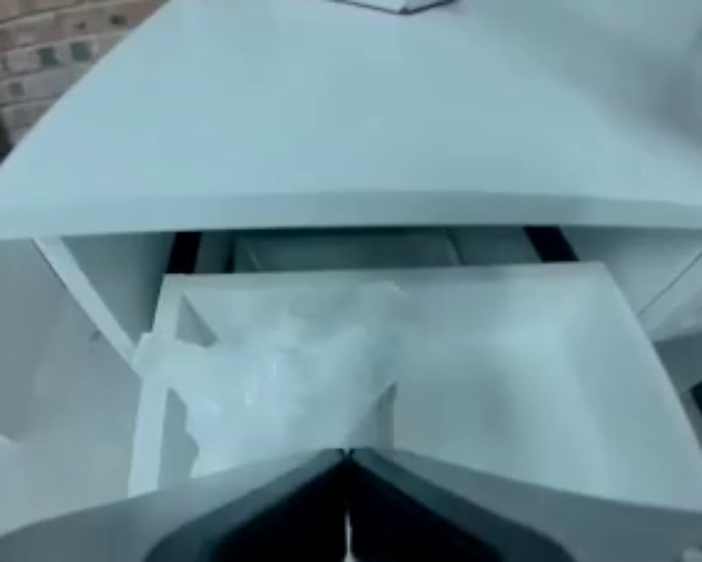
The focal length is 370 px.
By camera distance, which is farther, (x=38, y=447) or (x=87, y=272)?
(x=38, y=447)

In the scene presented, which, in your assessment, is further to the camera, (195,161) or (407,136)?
(407,136)

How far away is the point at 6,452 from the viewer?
605 millimetres

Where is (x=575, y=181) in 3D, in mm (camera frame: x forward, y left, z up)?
(139, -94, 41)

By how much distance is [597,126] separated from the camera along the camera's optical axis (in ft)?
0.577

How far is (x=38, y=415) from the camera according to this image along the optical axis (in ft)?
2.222

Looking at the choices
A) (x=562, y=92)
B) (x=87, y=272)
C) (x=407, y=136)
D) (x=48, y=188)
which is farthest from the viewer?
(x=562, y=92)

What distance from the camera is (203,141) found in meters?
0.130

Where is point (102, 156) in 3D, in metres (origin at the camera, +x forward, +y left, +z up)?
(0.120, 0.094, 0.047)

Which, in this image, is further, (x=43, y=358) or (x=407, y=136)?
(x=43, y=358)

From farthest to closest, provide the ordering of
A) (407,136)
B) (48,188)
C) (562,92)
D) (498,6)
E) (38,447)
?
(38,447) > (498,6) > (562,92) > (407,136) > (48,188)

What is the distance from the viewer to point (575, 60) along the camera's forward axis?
0.252 m

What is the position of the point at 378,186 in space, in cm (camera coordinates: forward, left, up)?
(12.1, -0.9, 3.2)

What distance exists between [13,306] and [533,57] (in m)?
1.041

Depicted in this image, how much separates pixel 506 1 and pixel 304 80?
0.388 metres

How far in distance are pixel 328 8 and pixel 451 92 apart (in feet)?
0.566

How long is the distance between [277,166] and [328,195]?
0.022 metres

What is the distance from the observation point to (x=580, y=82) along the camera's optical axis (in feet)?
0.715

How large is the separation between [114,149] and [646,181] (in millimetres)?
234

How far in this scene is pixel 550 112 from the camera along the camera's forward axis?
17.9cm

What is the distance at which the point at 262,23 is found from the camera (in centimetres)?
23.0

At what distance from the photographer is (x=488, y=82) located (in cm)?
19.3

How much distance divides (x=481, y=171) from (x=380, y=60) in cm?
11.2
